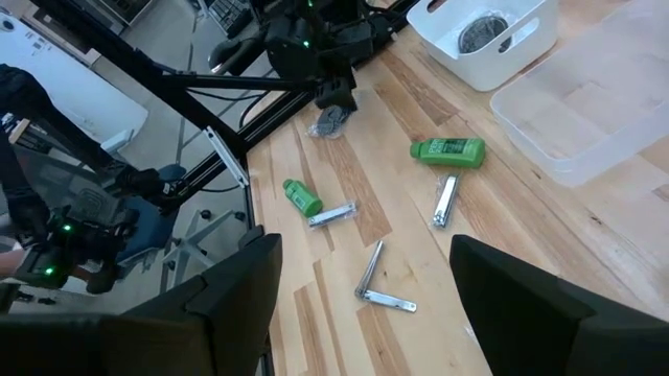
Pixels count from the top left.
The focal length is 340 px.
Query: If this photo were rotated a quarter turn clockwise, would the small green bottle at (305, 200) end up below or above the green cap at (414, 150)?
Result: Above.
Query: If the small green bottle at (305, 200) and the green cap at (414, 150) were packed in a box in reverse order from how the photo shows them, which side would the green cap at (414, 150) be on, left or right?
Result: Left.
